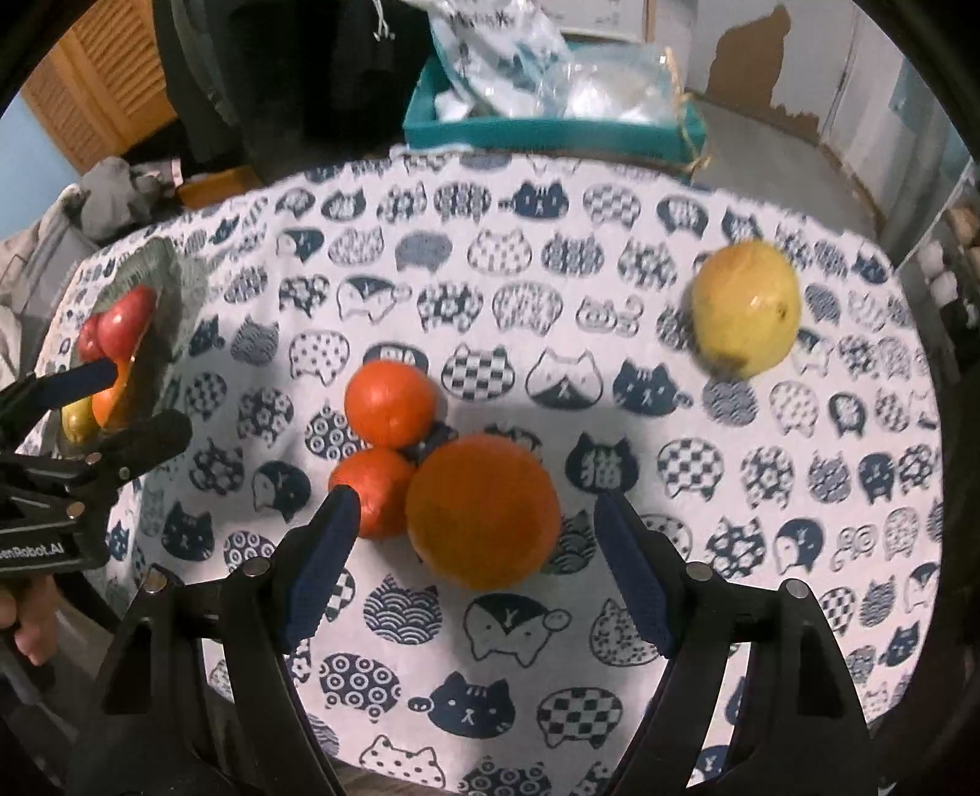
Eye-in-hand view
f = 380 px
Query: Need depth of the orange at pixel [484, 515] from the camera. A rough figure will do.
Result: 5 inches.
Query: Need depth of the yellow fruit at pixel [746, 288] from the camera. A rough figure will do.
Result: 6 inches.
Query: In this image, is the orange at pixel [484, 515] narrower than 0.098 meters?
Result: Yes.
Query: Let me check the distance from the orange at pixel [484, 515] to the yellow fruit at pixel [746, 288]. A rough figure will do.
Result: 7 inches.
